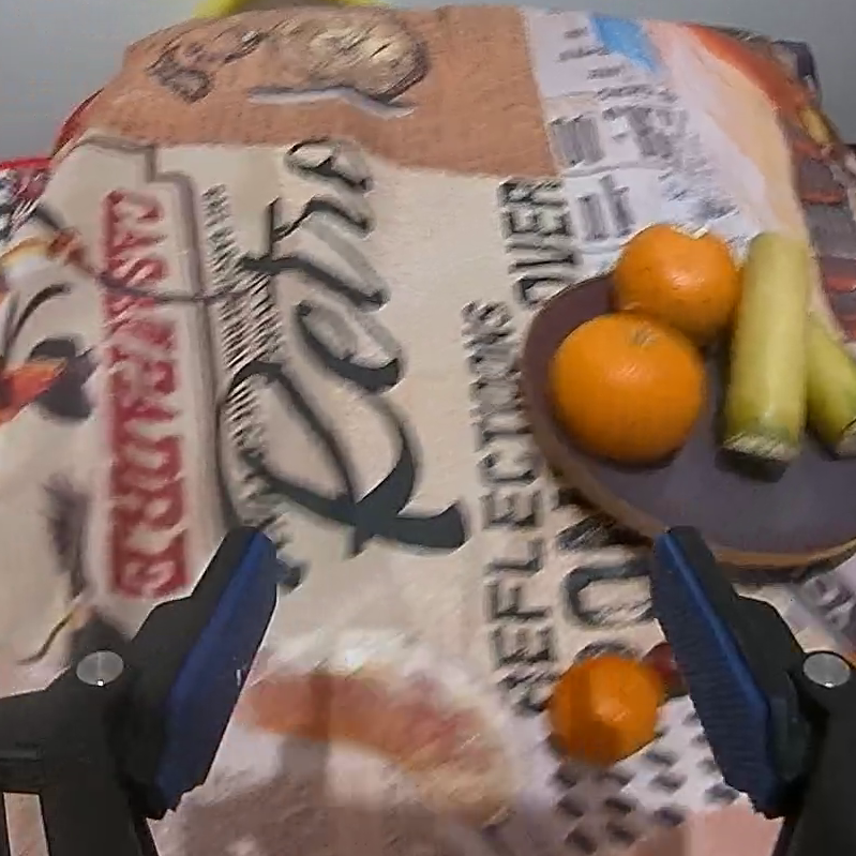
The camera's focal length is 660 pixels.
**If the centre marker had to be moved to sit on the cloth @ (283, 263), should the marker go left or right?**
Left

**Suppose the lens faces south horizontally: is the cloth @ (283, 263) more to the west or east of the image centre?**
East

